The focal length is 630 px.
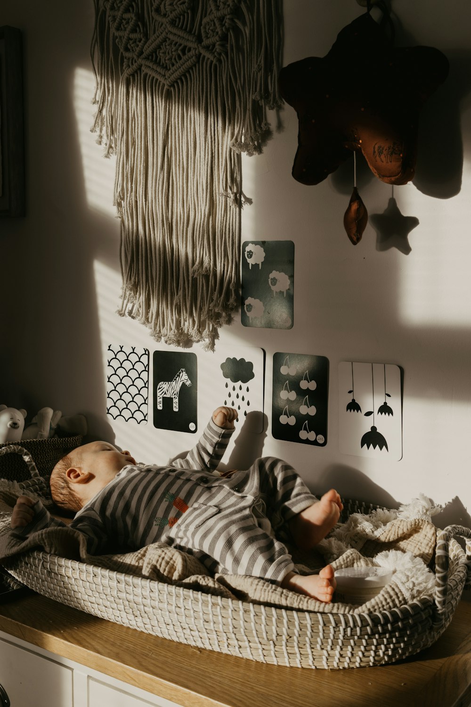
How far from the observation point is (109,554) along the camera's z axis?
1.19m

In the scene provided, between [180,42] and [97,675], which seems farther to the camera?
[180,42]

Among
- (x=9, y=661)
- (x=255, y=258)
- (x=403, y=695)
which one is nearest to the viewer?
(x=403, y=695)

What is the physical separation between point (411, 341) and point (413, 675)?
25.0 inches

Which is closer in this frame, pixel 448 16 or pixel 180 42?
pixel 448 16

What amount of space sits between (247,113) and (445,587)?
1059 mm

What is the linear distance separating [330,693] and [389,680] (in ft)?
0.29

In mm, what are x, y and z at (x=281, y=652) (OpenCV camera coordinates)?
(65, 425, 889)

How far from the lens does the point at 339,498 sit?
1.20m

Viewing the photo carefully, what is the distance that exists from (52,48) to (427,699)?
5.94 feet

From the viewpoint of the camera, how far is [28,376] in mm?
1948

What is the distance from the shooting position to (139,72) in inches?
62.6

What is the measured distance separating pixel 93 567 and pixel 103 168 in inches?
43.7

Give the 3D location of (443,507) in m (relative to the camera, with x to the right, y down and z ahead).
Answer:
(0.42, 0.31, 1.26)

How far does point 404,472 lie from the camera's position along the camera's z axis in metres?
1.31

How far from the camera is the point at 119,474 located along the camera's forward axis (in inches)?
54.9

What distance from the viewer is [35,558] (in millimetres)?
1084

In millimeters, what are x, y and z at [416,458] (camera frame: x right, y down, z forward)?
(372, 216, 1288)

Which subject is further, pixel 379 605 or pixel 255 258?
pixel 255 258

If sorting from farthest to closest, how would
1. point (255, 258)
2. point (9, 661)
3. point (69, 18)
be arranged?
point (69, 18), point (255, 258), point (9, 661)

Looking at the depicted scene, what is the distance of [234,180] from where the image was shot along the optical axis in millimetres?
1471

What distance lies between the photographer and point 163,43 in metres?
1.53

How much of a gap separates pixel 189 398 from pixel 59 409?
505 millimetres
